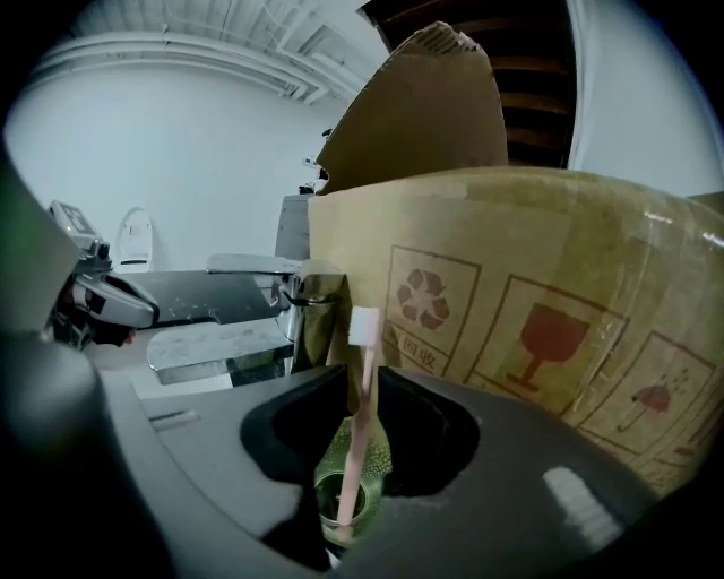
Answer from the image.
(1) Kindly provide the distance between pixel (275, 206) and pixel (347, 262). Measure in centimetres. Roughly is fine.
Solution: 218 cm.
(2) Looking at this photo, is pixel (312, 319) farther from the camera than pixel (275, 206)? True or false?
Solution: False.
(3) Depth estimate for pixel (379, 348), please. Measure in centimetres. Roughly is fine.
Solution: 12 cm.
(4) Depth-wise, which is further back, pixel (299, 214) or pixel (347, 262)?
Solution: Pixel (299, 214).
